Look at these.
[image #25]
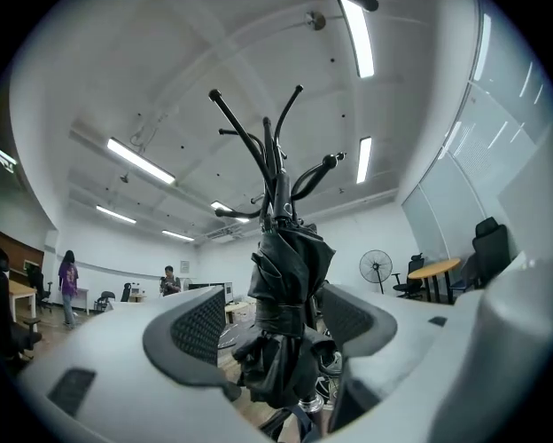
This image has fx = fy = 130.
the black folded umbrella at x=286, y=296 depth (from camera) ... 0.14 meters
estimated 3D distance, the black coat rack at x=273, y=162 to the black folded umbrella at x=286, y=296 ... 0.27 meters
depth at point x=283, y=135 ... 2.59 meters
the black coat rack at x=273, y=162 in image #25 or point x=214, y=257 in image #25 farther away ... point x=214, y=257 in image #25
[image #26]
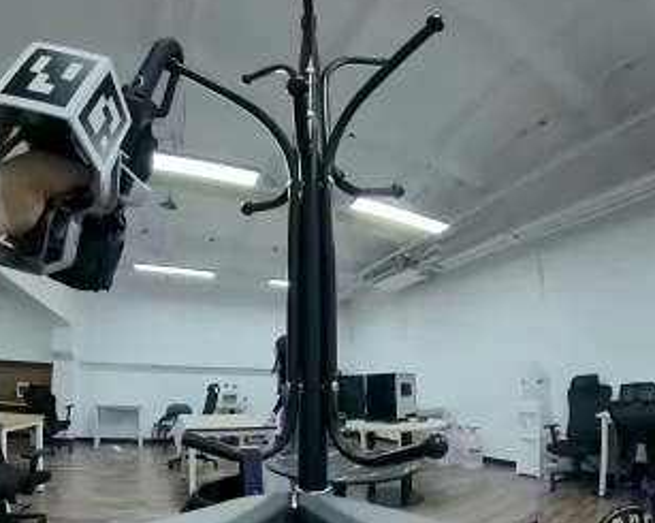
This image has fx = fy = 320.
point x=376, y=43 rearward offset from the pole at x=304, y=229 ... 2.31 meters
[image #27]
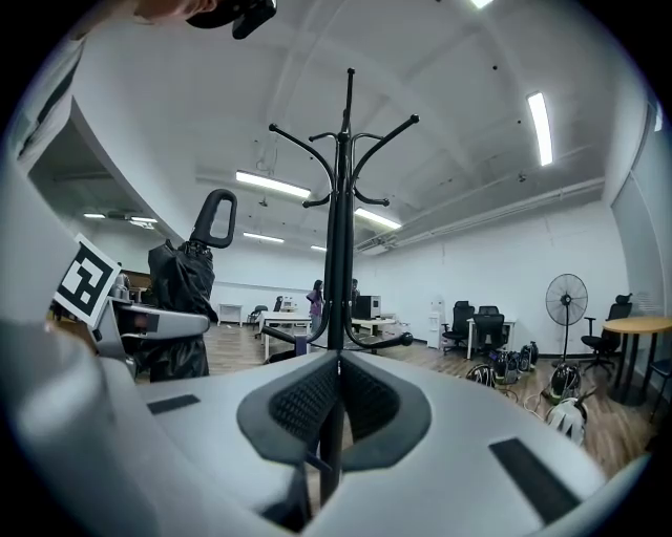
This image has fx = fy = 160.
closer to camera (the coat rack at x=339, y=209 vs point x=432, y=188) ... the coat rack at x=339, y=209
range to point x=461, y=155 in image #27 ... 2.26 meters
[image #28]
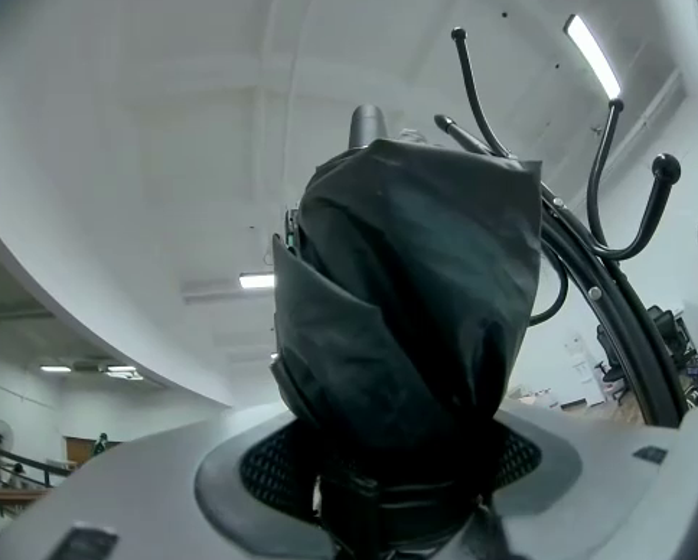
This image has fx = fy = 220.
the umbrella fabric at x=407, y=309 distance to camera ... 0.07 meters
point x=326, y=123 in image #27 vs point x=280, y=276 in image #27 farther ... point x=280, y=276 in image #27
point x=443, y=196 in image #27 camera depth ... 3.51 meters
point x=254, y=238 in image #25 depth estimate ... 4.92 meters
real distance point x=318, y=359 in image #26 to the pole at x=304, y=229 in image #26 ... 0.15 meters
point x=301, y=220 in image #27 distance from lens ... 4.92 meters
